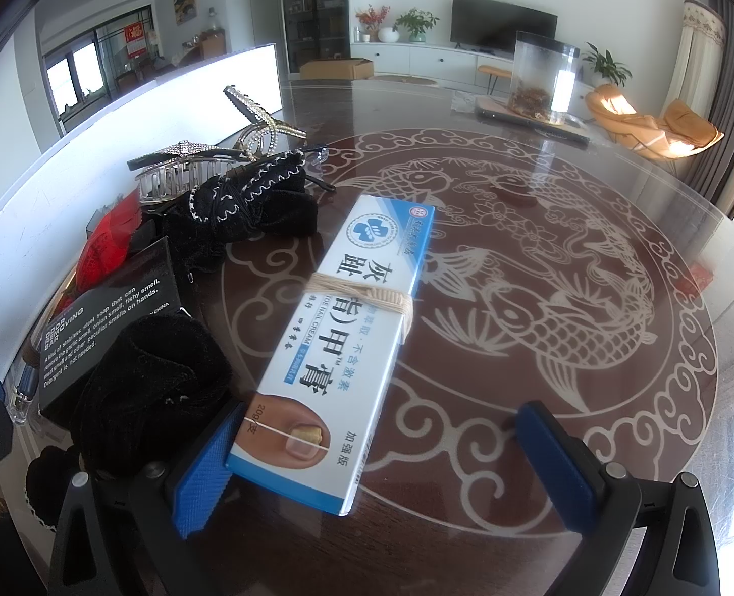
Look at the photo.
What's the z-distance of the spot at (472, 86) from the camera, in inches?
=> 82.7 in
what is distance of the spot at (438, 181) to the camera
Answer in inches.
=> 8.5 in
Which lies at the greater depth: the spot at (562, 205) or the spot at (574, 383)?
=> The spot at (562, 205)
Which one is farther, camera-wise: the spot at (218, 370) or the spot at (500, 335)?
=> The spot at (500, 335)
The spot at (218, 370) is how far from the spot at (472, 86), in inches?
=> 113.5 in
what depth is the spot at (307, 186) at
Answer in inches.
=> 8.6 in
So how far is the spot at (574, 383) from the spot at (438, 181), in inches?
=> 6.5 in
